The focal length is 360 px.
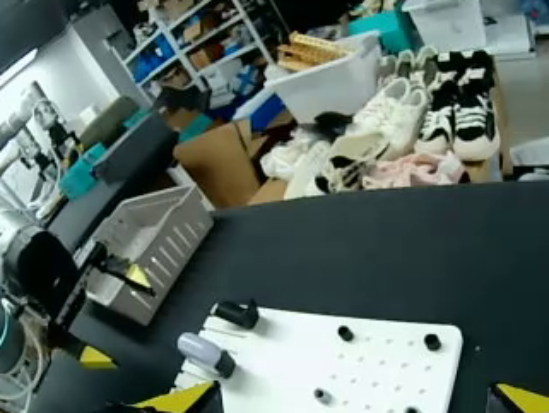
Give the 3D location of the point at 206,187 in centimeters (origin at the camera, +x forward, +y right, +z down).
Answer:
(181.5, -34.9, -9.9)

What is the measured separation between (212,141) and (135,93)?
3815mm

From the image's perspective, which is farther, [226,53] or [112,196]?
[226,53]

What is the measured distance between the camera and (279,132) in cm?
213.9

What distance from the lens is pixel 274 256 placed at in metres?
0.464

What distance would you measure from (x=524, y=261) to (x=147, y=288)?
376 mm

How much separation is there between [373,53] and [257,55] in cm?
270.4

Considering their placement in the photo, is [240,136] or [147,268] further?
[240,136]

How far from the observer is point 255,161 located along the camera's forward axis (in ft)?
6.107

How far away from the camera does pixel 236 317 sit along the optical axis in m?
0.371

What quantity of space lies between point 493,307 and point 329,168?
25.41 inches

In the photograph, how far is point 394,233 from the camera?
1.233ft

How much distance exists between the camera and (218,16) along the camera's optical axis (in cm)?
347.7

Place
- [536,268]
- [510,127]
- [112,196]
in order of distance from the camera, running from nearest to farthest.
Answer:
[536,268] < [112,196] < [510,127]

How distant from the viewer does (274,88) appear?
1.327 m

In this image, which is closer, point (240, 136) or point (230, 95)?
point (240, 136)

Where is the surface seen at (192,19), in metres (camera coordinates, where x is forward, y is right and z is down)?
(3.540, -0.990, -2.041)

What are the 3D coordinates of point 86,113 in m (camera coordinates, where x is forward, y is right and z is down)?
(4.099, -2.454, -1.224)

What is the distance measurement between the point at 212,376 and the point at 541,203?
391 millimetres

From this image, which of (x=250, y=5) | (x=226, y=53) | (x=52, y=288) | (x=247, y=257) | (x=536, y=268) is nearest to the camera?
(x=536, y=268)

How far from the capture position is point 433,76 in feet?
3.476

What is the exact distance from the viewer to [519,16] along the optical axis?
125.7 cm

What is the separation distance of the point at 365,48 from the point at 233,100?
2548mm
